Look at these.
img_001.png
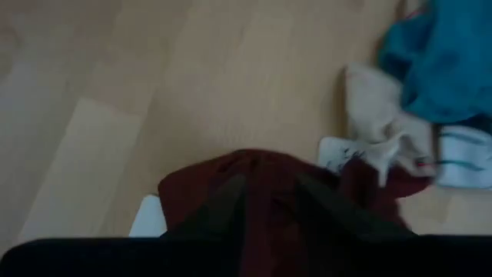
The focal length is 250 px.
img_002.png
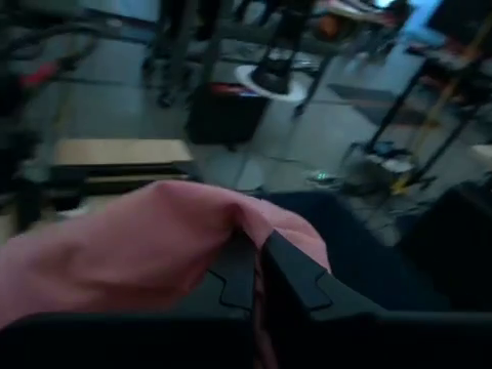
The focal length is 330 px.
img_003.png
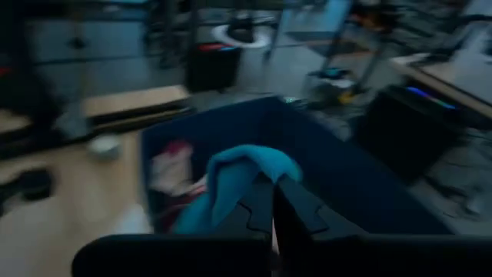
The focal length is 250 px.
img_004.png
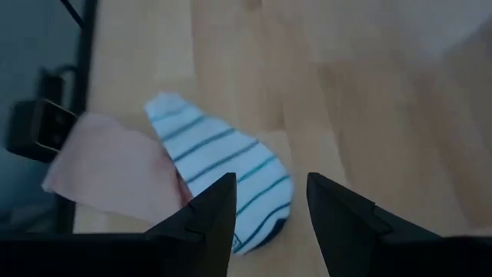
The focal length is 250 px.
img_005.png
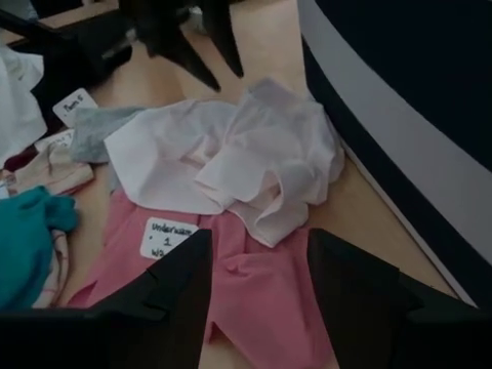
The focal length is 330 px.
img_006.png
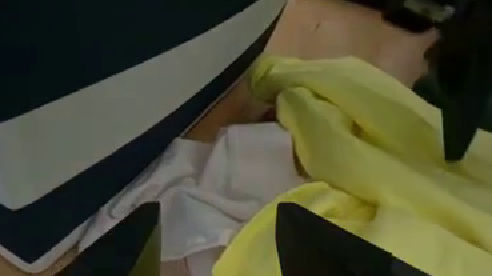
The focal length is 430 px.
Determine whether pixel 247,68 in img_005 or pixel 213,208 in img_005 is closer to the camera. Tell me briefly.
Pixel 213,208 in img_005 is closer.
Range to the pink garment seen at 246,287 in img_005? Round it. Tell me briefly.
0.24 m from the camera.
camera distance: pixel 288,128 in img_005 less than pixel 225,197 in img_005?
no
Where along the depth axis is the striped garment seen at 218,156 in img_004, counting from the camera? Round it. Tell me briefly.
Somewhere near 0.20 m.
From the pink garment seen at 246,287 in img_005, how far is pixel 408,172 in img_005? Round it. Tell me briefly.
They're about 0.14 m apart.
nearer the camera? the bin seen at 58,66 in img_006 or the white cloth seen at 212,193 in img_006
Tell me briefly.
The bin, I think.
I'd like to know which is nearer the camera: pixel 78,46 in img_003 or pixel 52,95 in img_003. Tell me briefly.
Pixel 52,95 in img_003.
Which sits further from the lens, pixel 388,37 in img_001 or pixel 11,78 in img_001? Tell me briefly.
Pixel 388,37 in img_001 is deeper.
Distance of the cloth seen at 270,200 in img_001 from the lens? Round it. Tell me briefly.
Depth: 0.17 m.
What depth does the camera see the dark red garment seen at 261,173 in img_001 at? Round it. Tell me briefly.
Maybe 0.17 m.
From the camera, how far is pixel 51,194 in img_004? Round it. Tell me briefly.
0.23 m or so.
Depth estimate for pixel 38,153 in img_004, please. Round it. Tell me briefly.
0.21 m from the camera.
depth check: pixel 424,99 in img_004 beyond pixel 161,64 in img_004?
no
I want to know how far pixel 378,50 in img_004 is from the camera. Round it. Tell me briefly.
Its depth is about 0.26 m.
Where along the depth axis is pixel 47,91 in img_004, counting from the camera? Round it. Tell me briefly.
0.23 m from the camera.
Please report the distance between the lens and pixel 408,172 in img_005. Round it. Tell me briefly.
Somewhere near 0.22 m.
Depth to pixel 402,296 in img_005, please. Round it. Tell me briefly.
The depth is 0.06 m.
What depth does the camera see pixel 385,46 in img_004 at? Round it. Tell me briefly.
Approximately 0.26 m.
